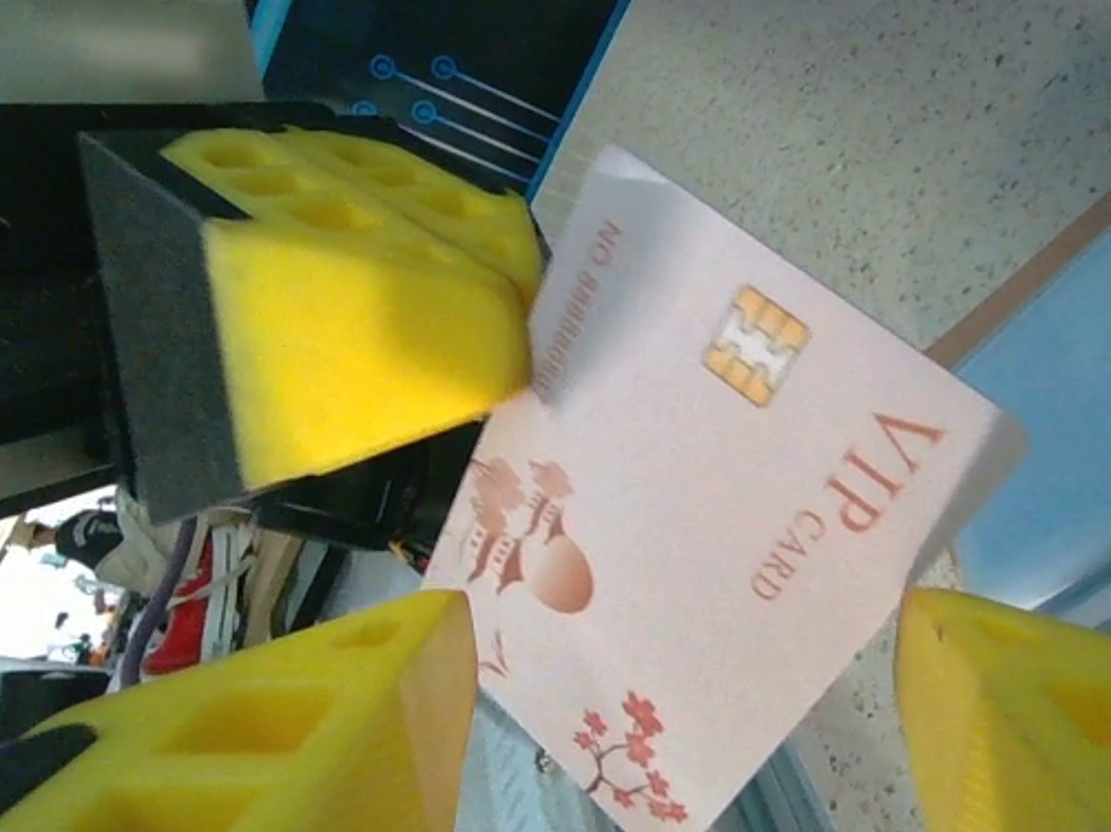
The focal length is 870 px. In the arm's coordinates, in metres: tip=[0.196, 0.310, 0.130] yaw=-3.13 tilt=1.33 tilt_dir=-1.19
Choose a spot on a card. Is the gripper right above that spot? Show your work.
Card: pixel (729, 468)
Where the gripper would land: (759, 650)
Offset right in the picture: about 0.009 m, ignoring height (the point only appears left of the landing spot because of the viewpoint)
Offset up in the picture: about 0.016 m
Picture right, in the arm's axes = (cos(yaw), sin(yaw)) = (cos(-3.13), sin(-3.13)) = (-1.000, -0.012)
Picture up, in the arm's axes = (-sin(yaw), cos(yaw)) = (0.012, -1.000)
Move = offset right * picture right + offset up * picture up = 0.009 * (-1.000, -0.012) + 0.016 * (0.012, -1.000) = (-0.009, -0.016) m
Goal = tip + move = (0.196, 0.310) + (-0.009, -0.016) = (0.187, 0.294) m
Length of the move = sqrt((-0.009)^2 + (-0.016)^2) = 0.018 m
Lined up (within 0.02 m)? 0.018 < 0.02, so yes
